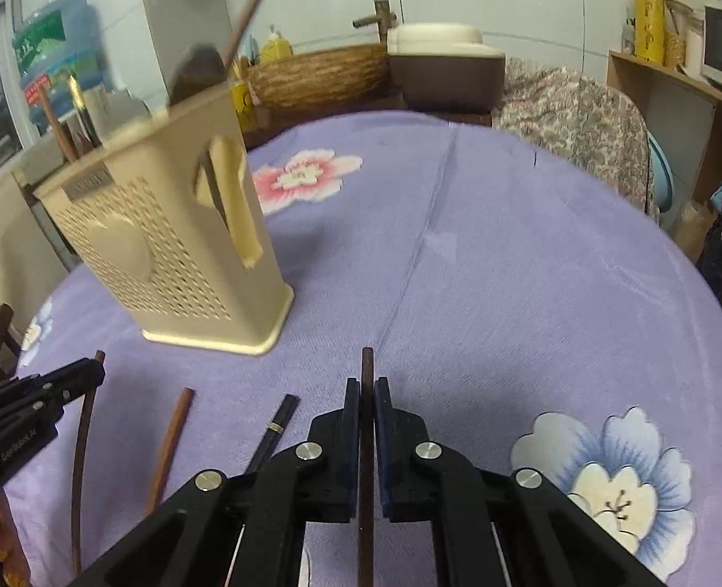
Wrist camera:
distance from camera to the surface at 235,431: 169 millimeters
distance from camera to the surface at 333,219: 300 millimeters
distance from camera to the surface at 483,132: 405 millimeters
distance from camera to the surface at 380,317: 213 millimeters
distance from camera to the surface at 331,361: 195 millimeters
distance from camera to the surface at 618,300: 187 millimeters
